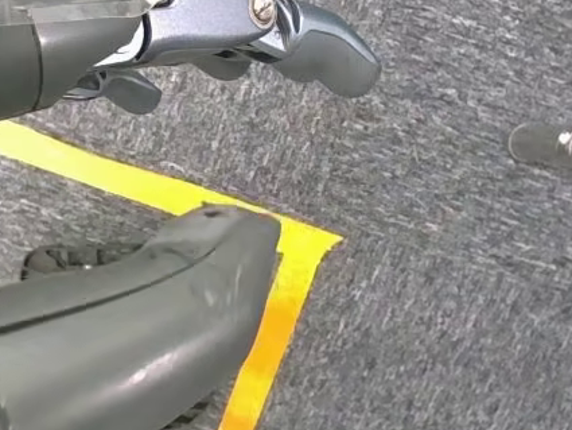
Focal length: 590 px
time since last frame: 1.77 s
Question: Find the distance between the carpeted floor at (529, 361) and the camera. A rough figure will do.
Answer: 0.48 metres

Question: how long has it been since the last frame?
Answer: it's been 1.77 seconds.

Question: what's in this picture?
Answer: a grey carpet with two strips of yellow tape meeting at a corner, with dark grey robot gripper parts over it.

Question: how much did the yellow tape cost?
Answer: i can't tell the price of the tape from a photo.

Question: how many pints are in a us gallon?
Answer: 8 pints

